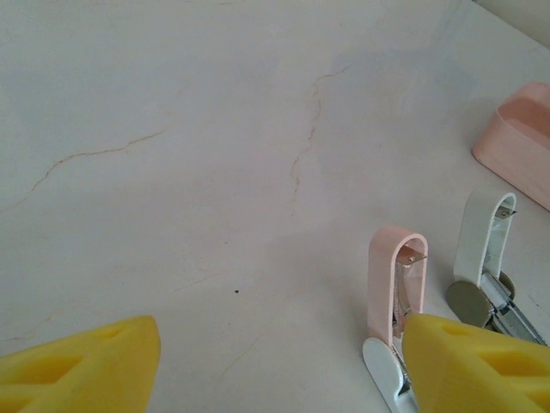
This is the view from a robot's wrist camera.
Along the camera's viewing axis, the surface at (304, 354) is 17.2 cm out.
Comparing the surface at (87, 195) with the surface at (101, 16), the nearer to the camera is the surface at (87, 195).
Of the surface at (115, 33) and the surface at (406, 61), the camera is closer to the surface at (115, 33).
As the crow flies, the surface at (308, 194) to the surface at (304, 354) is 10.9 cm.
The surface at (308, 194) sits 24.1 cm from the camera.
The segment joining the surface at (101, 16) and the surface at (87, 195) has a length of 23.2 cm.
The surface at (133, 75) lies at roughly 28.7 cm from the camera.
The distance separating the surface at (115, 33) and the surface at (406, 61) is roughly 32.7 cm.
